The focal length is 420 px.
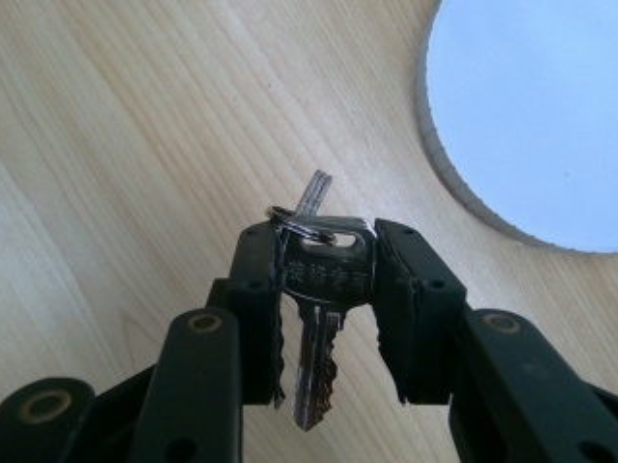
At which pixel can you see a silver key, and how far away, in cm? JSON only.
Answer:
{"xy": [321, 290], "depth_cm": 9.9}

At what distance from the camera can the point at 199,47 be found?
21.2 centimetres

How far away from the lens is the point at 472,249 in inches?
8.42

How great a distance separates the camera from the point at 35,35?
0.683 ft

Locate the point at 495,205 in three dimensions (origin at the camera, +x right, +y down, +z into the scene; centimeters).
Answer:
(8.7, -1.2, 20.1)

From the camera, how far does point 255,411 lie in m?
0.205

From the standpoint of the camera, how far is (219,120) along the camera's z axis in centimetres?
21.0

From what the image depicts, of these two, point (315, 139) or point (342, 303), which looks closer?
point (342, 303)

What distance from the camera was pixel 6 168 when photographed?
20.4 cm

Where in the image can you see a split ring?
(302, 226)

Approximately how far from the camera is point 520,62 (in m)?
0.210

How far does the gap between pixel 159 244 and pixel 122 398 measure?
15.2 cm

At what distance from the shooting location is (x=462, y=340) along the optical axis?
0.073 m

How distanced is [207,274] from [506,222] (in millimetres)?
146

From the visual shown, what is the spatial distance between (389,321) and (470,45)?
6.82 inches

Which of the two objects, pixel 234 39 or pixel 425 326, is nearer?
pixel 425 326

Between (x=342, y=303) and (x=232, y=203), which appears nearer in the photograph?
(x=342, y=303)

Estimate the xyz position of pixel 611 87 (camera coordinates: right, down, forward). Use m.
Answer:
(0.149, -0.071, 0.213)
